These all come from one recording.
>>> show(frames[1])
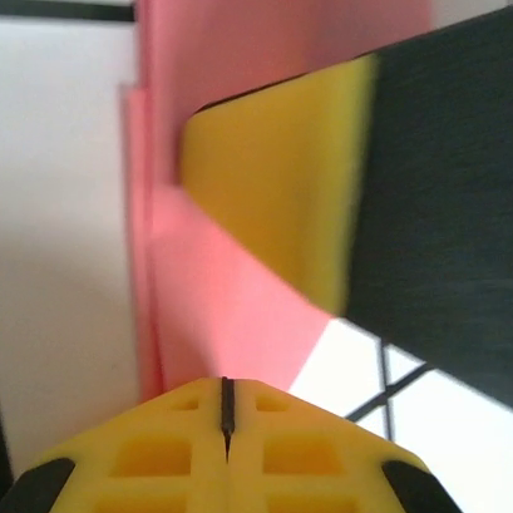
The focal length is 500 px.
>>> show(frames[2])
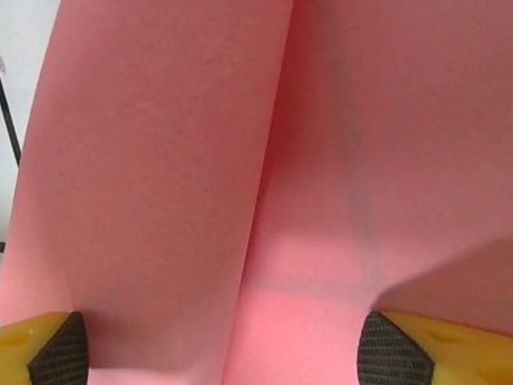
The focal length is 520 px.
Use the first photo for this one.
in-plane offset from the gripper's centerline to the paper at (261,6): Right by 7 mm and up by 67 mm.
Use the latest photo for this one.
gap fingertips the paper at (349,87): 49 mm.
